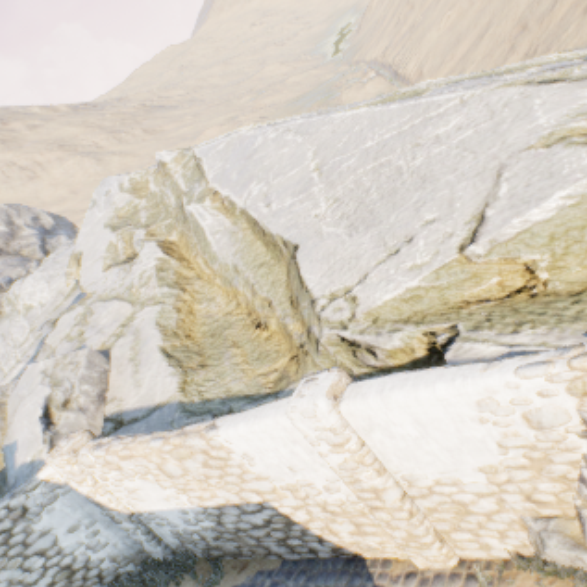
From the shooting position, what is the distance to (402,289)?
904 centimetres

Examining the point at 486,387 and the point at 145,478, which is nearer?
the point at 486,387

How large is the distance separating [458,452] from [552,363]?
1789 mm

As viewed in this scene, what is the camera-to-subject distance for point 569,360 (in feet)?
17.2

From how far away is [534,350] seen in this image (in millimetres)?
6527

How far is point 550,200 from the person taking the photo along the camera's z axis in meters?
7.67

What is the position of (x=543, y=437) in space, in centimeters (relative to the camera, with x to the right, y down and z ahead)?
(260, 149, 584)

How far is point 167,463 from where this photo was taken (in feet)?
32.9

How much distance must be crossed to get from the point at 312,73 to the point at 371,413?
74.2 metres

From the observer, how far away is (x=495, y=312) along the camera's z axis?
7.99 meters

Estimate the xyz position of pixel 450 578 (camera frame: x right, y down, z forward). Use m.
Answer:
(2.16, 3.82, 7.85)

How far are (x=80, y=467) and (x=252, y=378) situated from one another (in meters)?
3.39

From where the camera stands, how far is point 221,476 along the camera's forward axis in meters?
9.51

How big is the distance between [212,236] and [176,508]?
256 inches

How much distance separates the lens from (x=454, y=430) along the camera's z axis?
21.0 feet

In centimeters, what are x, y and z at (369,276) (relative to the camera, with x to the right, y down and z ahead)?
(132, -29, 975)

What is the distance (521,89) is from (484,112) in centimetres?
68

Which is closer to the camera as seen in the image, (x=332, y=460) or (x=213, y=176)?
(x=332, y=460)

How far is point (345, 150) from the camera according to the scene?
39.3ft

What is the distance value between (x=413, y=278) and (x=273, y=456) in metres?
3.32

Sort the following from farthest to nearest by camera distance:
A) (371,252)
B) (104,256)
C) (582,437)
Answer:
(104,256), (371,252), (582,437)

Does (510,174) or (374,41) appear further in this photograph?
(374,41)

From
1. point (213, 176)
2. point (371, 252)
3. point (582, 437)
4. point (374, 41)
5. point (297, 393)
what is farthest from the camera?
point (374, 41)
